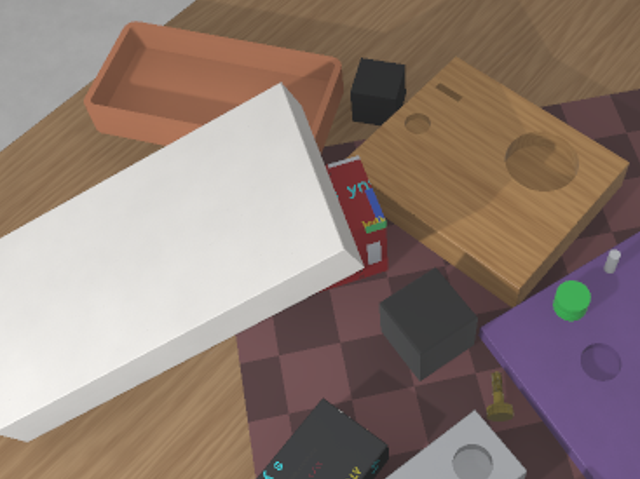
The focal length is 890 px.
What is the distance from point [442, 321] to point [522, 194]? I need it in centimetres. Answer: About 10 cm.
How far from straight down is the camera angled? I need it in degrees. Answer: About 31 deg.
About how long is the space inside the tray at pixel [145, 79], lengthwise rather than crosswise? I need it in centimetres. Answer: About 15 cm.
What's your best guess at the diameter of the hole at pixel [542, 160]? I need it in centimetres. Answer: About 5 cm.
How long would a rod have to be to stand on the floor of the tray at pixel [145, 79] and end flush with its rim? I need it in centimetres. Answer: About 2 cm.
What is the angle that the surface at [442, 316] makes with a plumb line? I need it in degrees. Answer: About 90 deg.
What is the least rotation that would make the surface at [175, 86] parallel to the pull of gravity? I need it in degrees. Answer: About 90 deg.
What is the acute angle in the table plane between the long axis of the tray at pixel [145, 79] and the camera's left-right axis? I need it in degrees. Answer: About 17 deg.
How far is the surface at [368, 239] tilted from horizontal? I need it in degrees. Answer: About 90 deg.
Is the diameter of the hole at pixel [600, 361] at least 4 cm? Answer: No.
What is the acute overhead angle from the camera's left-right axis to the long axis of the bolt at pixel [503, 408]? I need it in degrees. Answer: About 89 deg.
